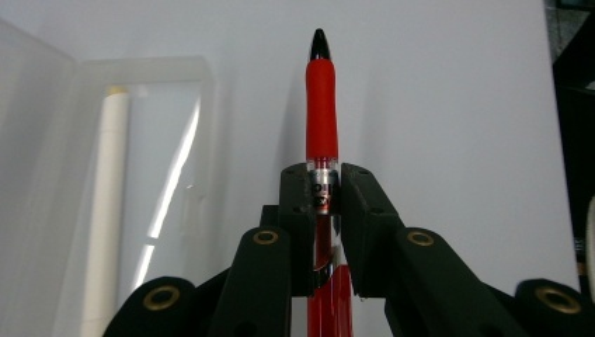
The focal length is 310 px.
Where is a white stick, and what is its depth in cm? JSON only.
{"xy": [105, 211], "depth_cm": 14.6}
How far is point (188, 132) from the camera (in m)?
0.17
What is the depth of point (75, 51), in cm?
19.5
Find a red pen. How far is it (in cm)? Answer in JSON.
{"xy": [329, 304], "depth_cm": 8.3}
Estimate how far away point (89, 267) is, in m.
0.14
